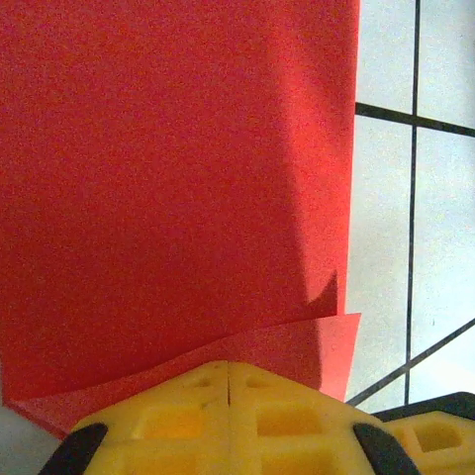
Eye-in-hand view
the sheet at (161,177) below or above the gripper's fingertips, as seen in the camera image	Above.
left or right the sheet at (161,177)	Left.
